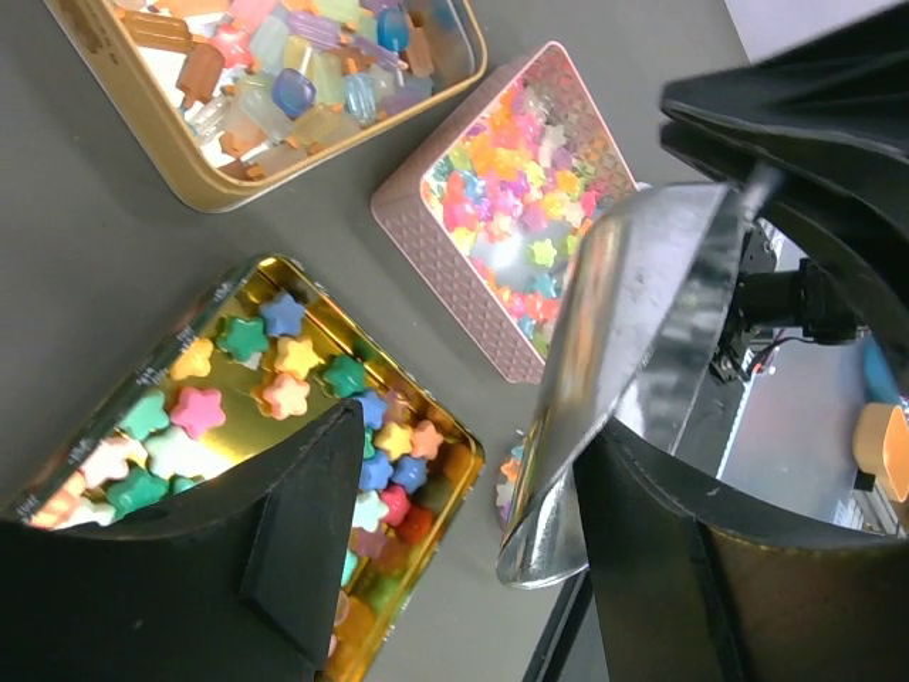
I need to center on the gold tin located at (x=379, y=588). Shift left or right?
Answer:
Going by the photo, left.
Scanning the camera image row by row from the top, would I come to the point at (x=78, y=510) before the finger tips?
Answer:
No.
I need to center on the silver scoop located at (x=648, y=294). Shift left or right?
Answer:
Going by the photo, right.
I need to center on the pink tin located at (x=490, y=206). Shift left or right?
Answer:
Going by the photo, right.
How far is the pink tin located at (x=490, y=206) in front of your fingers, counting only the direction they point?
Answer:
Roughly 234 mm.
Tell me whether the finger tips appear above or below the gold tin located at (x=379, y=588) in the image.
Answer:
In the image, the finger tips are above the gold tin located at (x=379, y=588).
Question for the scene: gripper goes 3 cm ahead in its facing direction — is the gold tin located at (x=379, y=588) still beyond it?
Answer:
no
